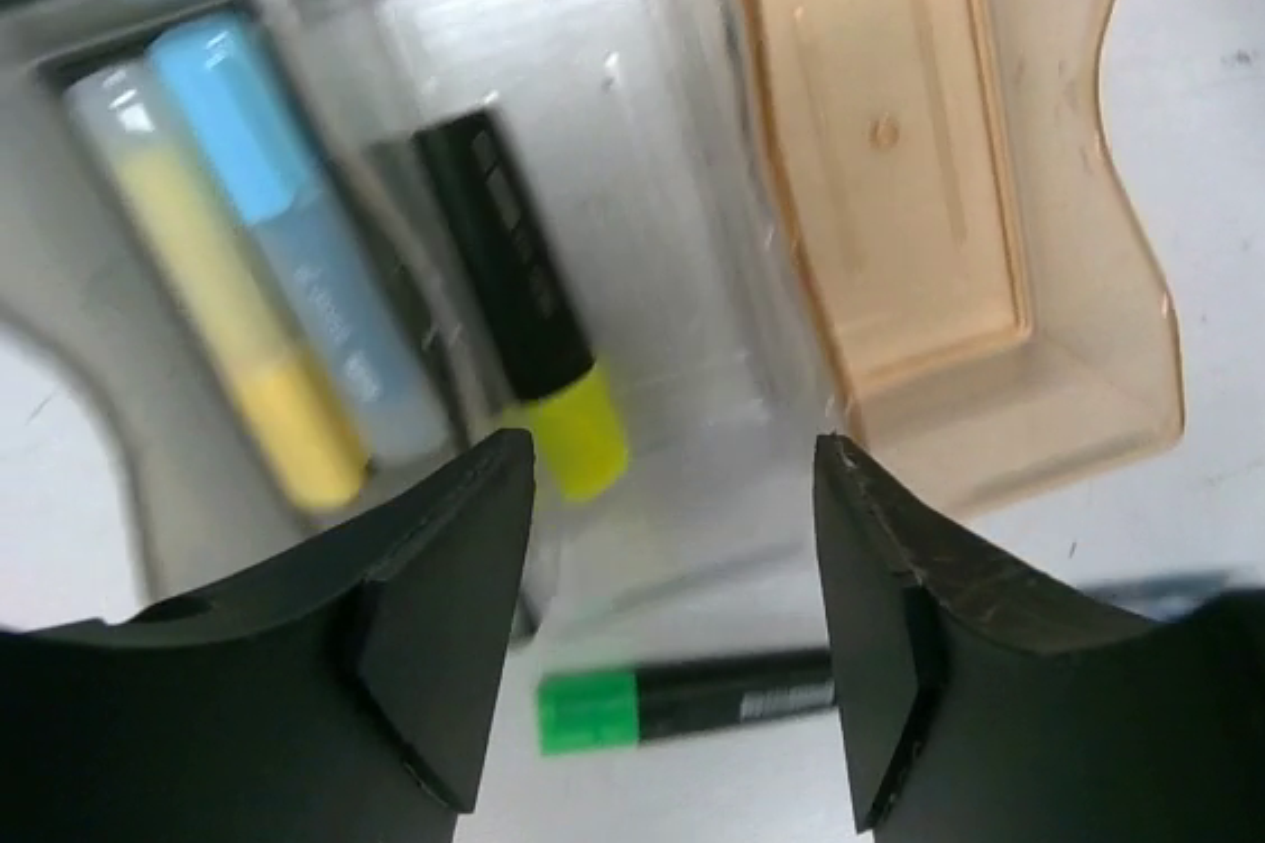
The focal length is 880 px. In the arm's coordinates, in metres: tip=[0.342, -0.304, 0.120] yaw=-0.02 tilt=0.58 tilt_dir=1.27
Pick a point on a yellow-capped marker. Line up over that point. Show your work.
Yellow-capped marker: pixel (525, 306)
Spot straight below the gripper: (619, 292)
Gap right in the picture ≈ -0.026 m
Gap up in the picture ≈ 0.002 m
Picture right, in the arm's axes = (cos(yaw), sin(yaw)) = (cos(-0.02), sin(-0.02)) = (1.000, -0.020)
Picture up, in the arm's axes = (-sin(yaw), cos(yaw)) = (0.020, 1.000)
Move = gap right × picture right + gap up × picture up = -0.026 × (1.000, -0.020) + 0.002 × (0.020, 1.000) = (-0.026, 0.003) m
New position = tip + move = (0.342, -0.304) + (-0.026, 0.003) = (0.316, -0.301) m
Distance to move = √((-0.026)² + 0.003²) = 0.026 m
Lined up before the move (within 0.02 m)? 0.026 ≥ 0.02, so no
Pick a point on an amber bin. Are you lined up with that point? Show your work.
Amber bin: pixel (1021, 189)
Spot straight below the gripper: (619, 292)
Gap right in the picture ≈ 0.115 m
Gap up in the picture ≈ 0.026 m
Picture right, in the arm's axes = (cos(yaw), sin(yaw)) = (cos(-0.02), sin(-0.02)) = (1.000, -0.020)
Picture up, in the arm's axes = (-sin(yaw), cos(yaw)) = (0.020, 1.000)
Move = gap right × picture right + gap up × picture up = 0.115 × (1.000, -0.020) + 0.026 × (0.020, 1.000) = (0.116, 0.024) m
New position = tip + move = (0.342, -0.304) + (0.116, 0.024) = (0.458, -0.280) m
Distance to move = √(0.116² + 0.024²) = 0.118 m
Lined up (within 0.02 m)? 0.118 ≥ 0.02, so no
